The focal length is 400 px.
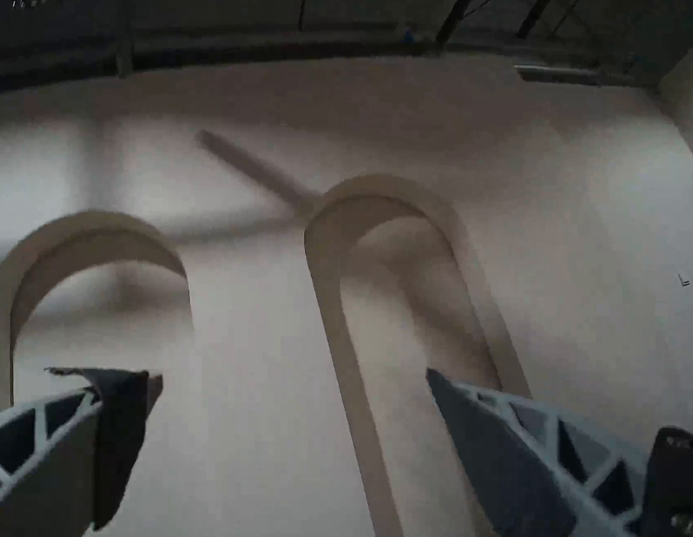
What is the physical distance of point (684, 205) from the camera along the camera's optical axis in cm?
275.9

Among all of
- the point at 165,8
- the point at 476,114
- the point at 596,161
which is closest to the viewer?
the point at 476,114

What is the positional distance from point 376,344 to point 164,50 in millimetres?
1857

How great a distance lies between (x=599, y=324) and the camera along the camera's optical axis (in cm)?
188.8

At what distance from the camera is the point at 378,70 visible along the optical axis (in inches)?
87.15

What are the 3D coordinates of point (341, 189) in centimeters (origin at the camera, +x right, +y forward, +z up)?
(-1.7, 190.5, 37.7)

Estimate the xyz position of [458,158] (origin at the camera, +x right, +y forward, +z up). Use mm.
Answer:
(582, 2081, 561)

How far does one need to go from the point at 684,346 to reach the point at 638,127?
1.74 meters

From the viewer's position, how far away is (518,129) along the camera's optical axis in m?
2.29

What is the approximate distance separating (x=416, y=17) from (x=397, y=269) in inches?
142.62

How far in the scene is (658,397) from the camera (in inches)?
71.69

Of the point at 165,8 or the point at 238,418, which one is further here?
the point at 165,8

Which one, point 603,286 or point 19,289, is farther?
point 603,286

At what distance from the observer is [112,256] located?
5.392 feet

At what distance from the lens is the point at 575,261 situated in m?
2.00

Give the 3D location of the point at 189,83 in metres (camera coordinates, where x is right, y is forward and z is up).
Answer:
(-0.778, 1.886, 0.942)

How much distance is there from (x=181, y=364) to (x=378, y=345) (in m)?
0.85

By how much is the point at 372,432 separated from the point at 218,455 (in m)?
0.64

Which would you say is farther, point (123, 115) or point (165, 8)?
point (165, 8)

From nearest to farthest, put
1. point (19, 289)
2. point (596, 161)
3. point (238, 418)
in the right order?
point (238, 418) < point (19, 289) < point (596, 161)

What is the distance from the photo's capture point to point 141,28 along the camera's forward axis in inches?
127.06

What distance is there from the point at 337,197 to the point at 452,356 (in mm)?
914

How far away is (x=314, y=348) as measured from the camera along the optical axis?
5.007 feet
